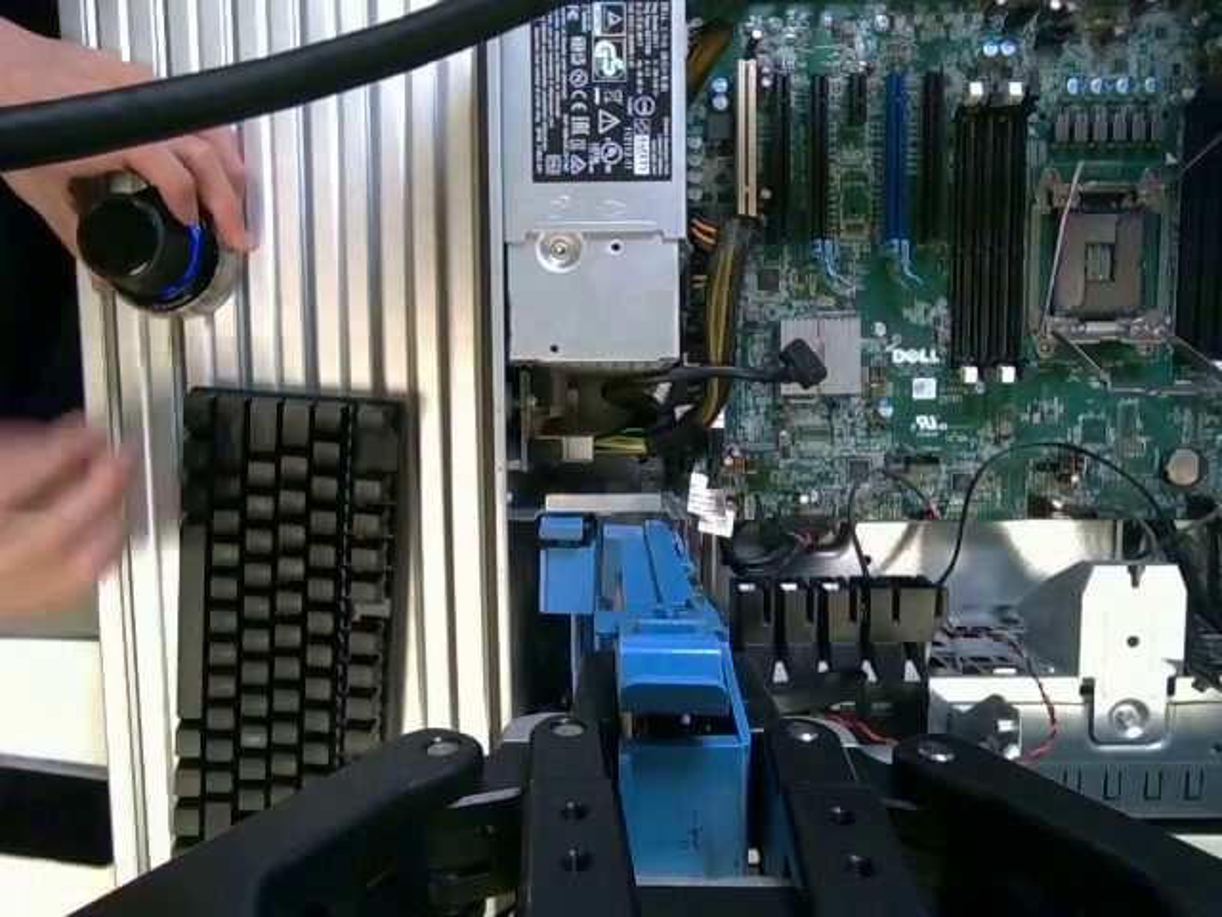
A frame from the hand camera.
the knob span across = 0.05 m
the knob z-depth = 0.39 m
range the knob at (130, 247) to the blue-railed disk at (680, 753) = 0.41 m
